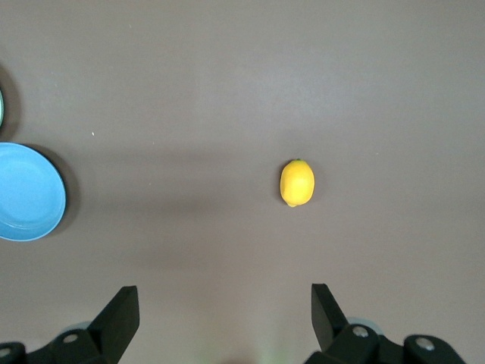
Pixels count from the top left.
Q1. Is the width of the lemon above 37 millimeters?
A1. Yep.

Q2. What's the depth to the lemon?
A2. 534 millimeters.

